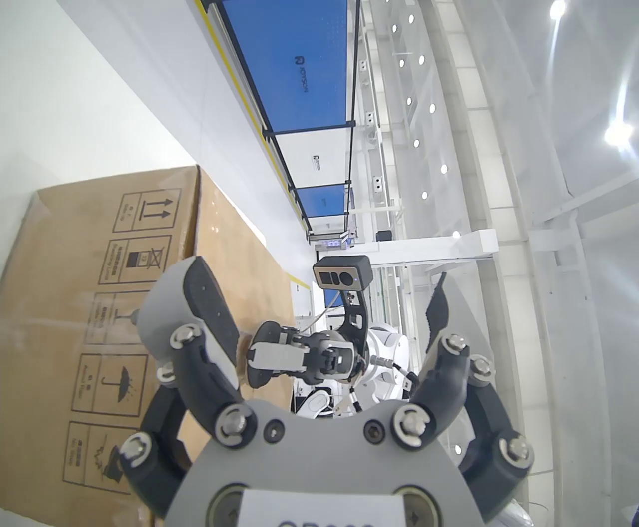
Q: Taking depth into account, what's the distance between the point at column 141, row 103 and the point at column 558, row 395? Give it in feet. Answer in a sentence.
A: The distance is about 21.0 feet.
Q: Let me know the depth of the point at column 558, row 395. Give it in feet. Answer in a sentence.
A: It's 13.1 feet away.
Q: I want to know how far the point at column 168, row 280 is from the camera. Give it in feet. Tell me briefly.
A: About 0.3 feet from the camera.
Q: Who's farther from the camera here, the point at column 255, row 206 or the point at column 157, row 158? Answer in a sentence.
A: The more distant is the point at column 255, row 206.
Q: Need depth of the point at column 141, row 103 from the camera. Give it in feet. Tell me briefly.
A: 1.0 feet or so.
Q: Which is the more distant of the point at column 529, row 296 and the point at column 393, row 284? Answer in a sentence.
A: My answer is the point at column 393, row 284.
